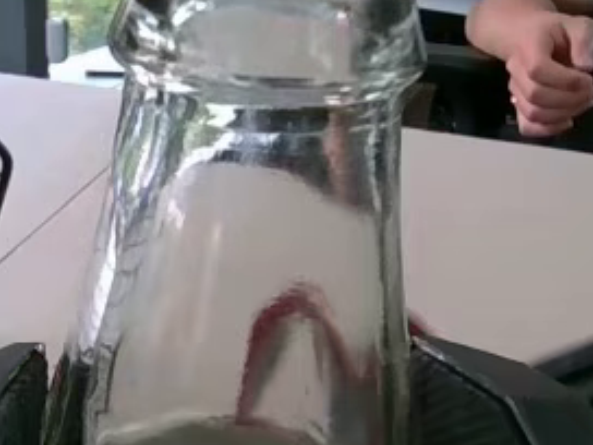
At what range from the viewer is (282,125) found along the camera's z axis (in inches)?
3.32

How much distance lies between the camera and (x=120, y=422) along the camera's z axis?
0.080 meters

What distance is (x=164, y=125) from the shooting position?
8.6 cm

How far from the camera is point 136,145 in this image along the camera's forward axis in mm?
88

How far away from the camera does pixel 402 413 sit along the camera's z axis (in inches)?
3.50

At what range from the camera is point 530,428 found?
0.256ft

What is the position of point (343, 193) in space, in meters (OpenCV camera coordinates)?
(0.004, -0.003, 0.086)

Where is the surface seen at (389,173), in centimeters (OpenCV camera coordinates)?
(0.9, -0.5, 9.0)

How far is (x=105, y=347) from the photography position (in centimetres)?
8.2

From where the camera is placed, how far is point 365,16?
0.084 metres

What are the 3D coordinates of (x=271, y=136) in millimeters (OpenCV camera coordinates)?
(-3, -8, 84)

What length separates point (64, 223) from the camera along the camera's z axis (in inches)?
15.87
